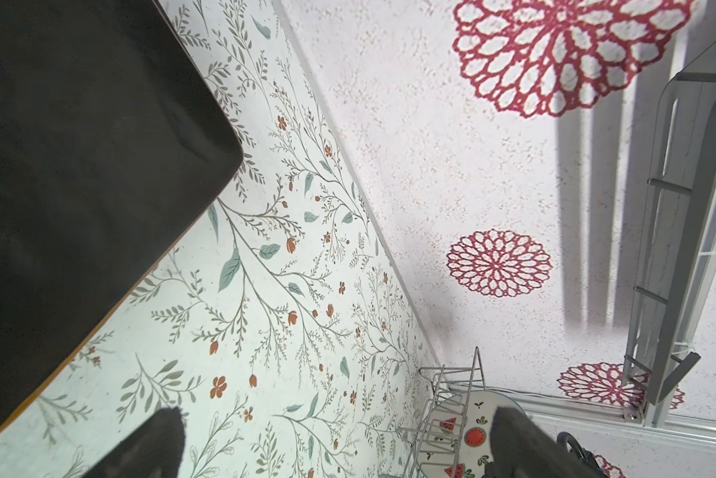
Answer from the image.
Relative to the jaws, the side-to-side position of the dark brown-black rounded-square plate at pixel x=20, y=173 is 5.4 inches to the left.
From the wrist cam's viewpoint, getting the tool on the dark brown-black rounded-square plate at pixel x=20, y=173 means going up.
Along the tool axis, the dark brown-black rounded-square plate at pixel x=20, y=173 sits beyond the tool tip by 3.3 inches.
